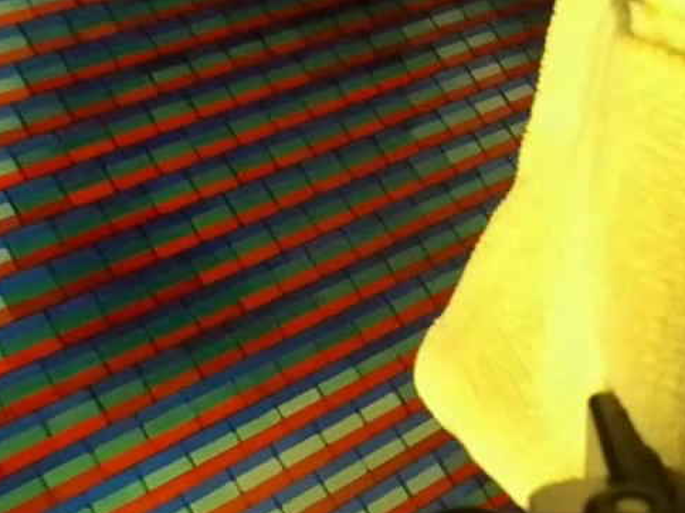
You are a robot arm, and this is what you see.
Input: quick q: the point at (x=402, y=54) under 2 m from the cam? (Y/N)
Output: Y
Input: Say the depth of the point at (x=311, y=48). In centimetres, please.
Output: approx. 113.5 cm
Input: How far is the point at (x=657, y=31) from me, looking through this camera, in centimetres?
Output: approx. 15.4 cm
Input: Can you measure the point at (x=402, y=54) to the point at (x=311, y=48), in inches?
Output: approx. 4.1 in
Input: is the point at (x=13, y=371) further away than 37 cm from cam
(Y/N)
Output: Y
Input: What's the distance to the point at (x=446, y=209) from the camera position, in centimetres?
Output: approx. 108.1 cm
